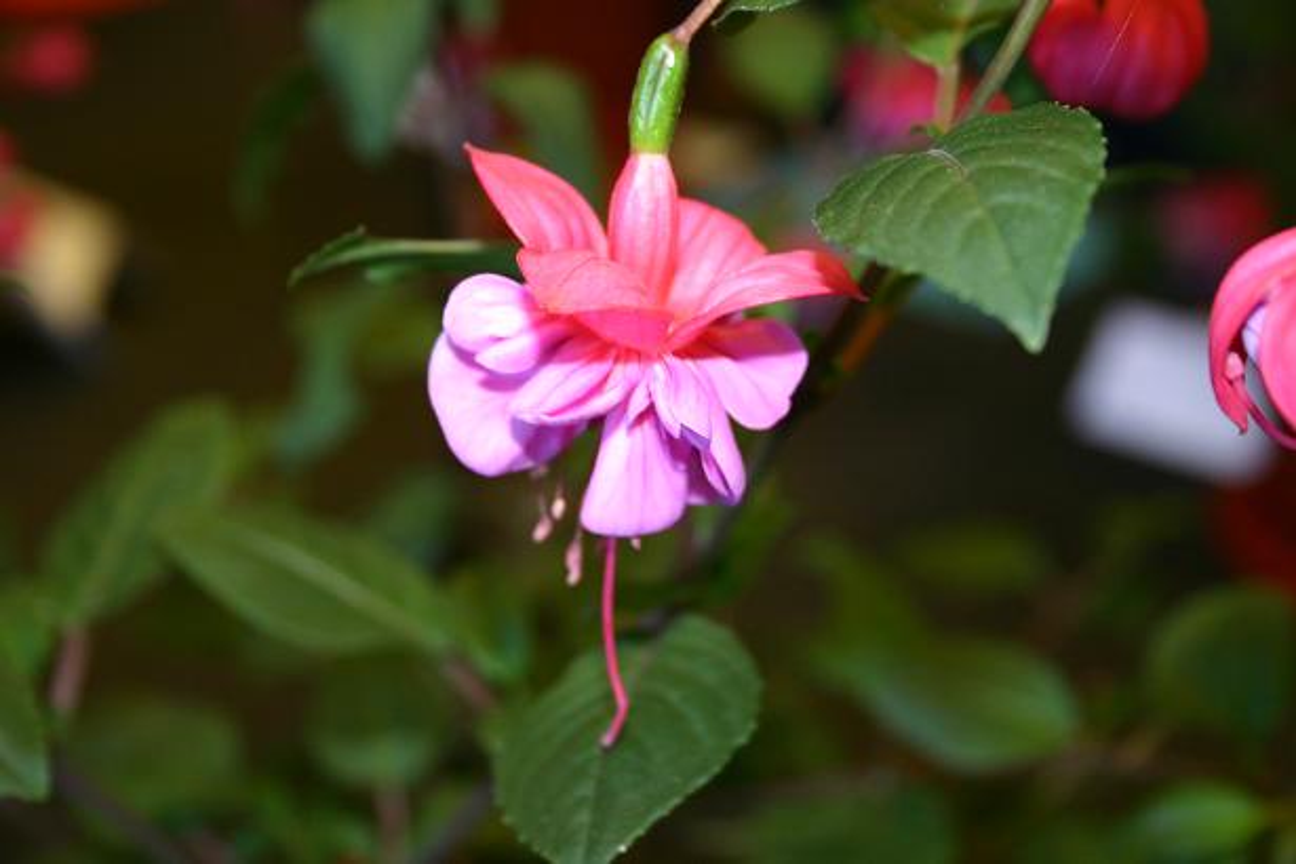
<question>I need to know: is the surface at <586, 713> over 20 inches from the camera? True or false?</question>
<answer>False</answer>
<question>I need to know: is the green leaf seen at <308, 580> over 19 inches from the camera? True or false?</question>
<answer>False</answer>
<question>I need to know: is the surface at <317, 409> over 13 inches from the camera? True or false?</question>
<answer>True</answer>
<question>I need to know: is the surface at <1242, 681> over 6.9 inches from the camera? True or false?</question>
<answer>True</answer>
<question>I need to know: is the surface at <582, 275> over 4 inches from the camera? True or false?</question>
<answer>True</answer>
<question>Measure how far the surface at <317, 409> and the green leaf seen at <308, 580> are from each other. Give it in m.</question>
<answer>0.119 metres</answer>
